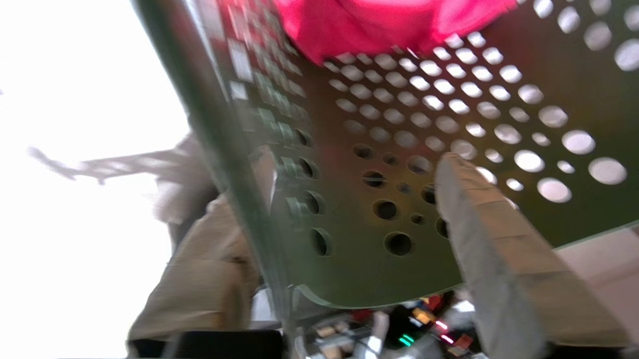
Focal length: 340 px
Measured from the camera, the closer of the point at (67, 147) and the point at (421, 211) is the point at (421, 211).
Between the point at (539, 117) and the point at (61, 12), the lens is nearest to the point at (539, 117).
Of the point at (547, 80) and the point at (68, 14), the one in front from the camera's view is the point at (547, 80).
The range from the camera to the point at (428, 145) is 16.4 cm.
The direct distance between the point at (61, 12) and the point at (421, 211) works out to 39.6 cm.
